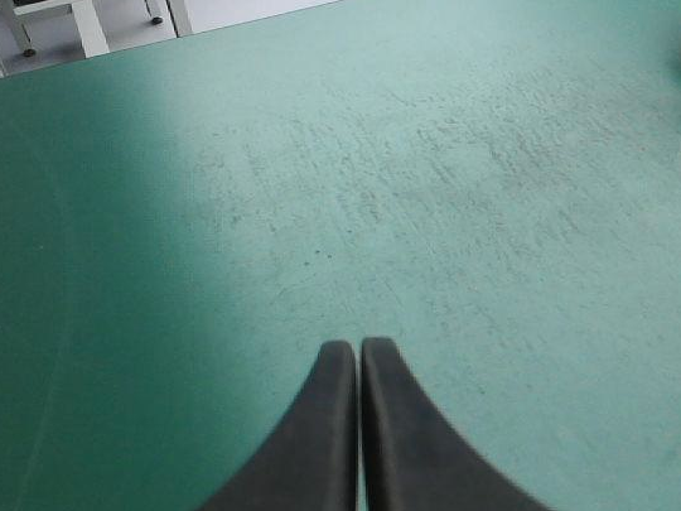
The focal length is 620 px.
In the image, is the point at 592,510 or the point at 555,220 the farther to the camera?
the point at 555,220

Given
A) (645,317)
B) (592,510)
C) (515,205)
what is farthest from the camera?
(515,205)

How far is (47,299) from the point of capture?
17.36 inches

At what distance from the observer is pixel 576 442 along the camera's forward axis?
12.76 inches

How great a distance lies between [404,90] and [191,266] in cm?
28.0

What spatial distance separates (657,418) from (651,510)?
0.051 meters

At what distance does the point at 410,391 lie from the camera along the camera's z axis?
0.095 meters

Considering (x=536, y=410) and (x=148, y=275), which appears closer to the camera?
(x=536, y=410)

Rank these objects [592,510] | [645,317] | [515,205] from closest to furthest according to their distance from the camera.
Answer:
[592,510], [645,317], [515,205]

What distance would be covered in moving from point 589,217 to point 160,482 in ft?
1.062

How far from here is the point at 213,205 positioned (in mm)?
497

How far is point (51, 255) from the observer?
47.4 centimetres

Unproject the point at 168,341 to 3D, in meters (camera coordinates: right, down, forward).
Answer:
(-0.109, 0.054, 0.401)

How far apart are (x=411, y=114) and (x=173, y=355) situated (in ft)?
1.003

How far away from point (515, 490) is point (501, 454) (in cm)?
27.1

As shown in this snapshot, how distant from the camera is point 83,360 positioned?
0.398 meters

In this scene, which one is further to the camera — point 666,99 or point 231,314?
point 666,99

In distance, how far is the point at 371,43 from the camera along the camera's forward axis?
67.4cm

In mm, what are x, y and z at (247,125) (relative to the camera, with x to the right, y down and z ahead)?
(-86, -122, 578)

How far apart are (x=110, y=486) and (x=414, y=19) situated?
57.5cm

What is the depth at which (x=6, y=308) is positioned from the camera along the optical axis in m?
0.439

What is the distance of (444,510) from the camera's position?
67 millimetres

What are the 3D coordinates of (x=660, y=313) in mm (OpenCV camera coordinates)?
(191, 34, 376)
